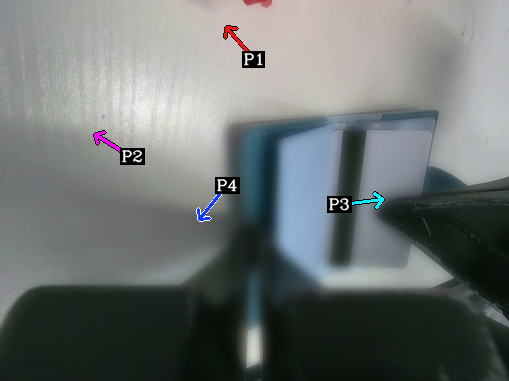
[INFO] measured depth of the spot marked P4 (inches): 5.2
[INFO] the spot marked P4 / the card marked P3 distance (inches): 4.2
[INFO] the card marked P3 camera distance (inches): 7.0
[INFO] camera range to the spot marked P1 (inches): 4.5
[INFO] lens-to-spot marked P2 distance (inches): 3.7
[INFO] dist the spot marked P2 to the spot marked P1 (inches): 2.4
